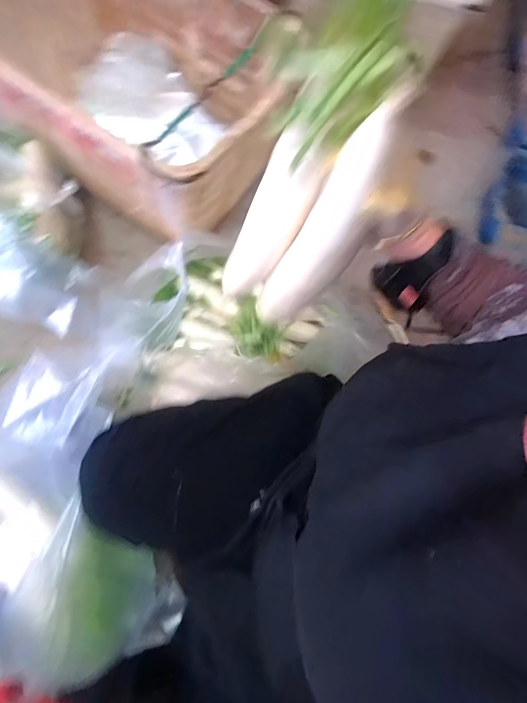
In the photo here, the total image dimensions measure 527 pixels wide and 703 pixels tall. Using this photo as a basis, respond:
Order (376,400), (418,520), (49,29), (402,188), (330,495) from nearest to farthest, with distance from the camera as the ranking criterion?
(418,520) → (330,495) → (376,400) → (49,29) → (402,188)

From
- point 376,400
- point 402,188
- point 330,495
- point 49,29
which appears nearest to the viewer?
point 330,495

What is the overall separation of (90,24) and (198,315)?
82.1 centimetres

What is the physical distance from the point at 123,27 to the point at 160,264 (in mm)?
906

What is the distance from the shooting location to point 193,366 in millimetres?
618

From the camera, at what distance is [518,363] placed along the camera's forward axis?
228mm

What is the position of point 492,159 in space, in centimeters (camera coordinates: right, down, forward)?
(71.2, -61.8, 113.1)

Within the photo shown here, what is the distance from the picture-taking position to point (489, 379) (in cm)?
23.9

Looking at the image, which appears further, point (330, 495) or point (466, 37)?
point (466, 37)

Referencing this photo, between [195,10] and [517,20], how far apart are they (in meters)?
1.056

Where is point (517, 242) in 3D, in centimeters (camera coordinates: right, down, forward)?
(62.8, -28.3, 92.7)

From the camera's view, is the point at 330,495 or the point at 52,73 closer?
the point at 330,495

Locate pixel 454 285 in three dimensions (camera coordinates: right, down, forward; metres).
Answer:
(0.203, -0.075, 0.397)

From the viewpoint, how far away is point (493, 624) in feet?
0.596

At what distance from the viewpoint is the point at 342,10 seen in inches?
30.63

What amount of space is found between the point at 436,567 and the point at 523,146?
1.192 m

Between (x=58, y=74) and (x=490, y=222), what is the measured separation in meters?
1.166

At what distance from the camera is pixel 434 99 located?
1158 mm

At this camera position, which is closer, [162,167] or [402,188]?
[162,167]

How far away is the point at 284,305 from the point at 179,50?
34.10 inches

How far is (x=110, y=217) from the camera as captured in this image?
85.3 cm

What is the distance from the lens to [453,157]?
3.639ft

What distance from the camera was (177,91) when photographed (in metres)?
0.863
